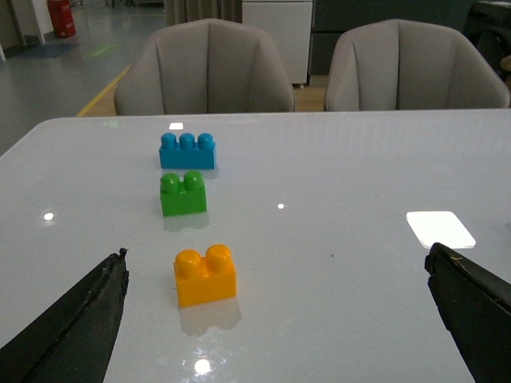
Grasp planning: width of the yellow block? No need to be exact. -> My estimate is 6 centimetres.
